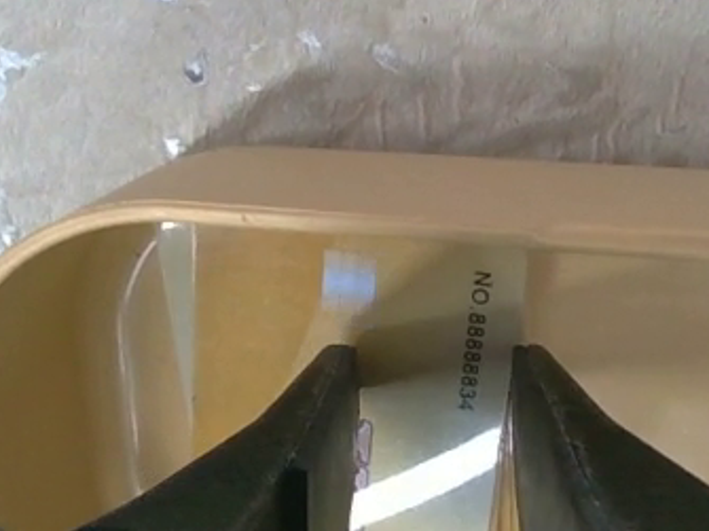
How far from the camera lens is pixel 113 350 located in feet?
0.540

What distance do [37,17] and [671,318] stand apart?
11.5 cm

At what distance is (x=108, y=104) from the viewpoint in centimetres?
15.9

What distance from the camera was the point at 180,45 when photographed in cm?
15.3

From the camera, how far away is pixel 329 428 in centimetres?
11.4

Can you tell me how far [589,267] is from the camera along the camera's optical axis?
0.145 m

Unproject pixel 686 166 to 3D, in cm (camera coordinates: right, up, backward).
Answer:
(5.3, 1.6, -14.1)

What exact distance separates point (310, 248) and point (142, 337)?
3.7 centimetres

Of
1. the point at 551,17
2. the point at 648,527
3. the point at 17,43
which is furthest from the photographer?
the point at 17,43

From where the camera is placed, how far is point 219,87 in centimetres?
15.4

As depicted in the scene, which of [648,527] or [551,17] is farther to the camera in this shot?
[551,17]

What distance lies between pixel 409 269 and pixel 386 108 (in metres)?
0.026

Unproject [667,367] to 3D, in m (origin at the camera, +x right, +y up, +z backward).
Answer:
(0.053, -0.017, -0.150)

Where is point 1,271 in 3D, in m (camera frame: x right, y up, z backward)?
(-0.045, -0.001, -0.123)

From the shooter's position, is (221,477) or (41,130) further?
(41,130)

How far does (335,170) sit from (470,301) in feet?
0.104

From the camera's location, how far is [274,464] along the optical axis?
0.312 feet

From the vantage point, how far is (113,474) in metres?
0.172

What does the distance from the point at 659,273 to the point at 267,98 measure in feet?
0.228

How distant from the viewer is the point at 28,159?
0.542ft

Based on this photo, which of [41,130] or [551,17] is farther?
[41,130]

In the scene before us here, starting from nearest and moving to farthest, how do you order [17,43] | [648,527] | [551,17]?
1. [648,527]
2. [551,17]
3. [17,43]

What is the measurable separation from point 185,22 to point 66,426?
0.070 m
